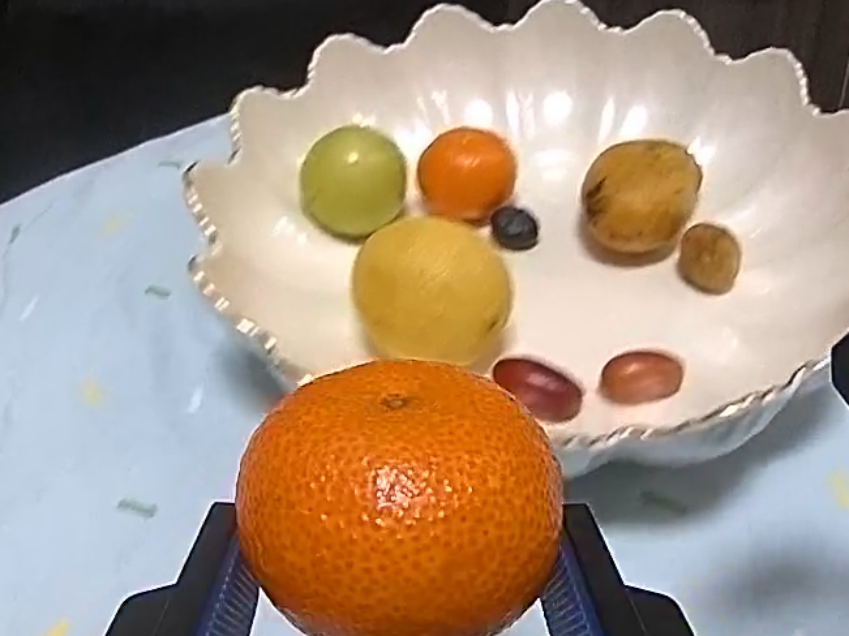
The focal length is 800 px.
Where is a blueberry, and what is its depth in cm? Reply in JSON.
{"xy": [511, 224], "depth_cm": 34.4}
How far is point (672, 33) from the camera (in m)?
0.373
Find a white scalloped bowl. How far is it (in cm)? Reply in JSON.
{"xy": [562, 82], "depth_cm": 39.8}
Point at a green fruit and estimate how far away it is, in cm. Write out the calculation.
Pixel: (352, 177)
Opposite edges: (352, 125), (352, 237)
Apparent size = 237 - 125 = 112 px
Physical size: about 4.9 cm
Distance from the camera = focal length * physical size / apparent size = 800 * 4.9 / 112 = 35.0 cm
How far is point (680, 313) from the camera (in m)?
0.311
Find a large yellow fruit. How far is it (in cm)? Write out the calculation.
Pixel: (432, 295)
Opposite edges: (351, 281), (511, 297)
Apparent size = sqrt((511 - 351)^2 + (297 - 281)^2) = 161 px
Physical size: about 5.7 cm
Distance from the camera = focal length * physical size / apparent size = 800 * 5.7 / 161 = 28.3 cm
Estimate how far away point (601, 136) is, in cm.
39.1
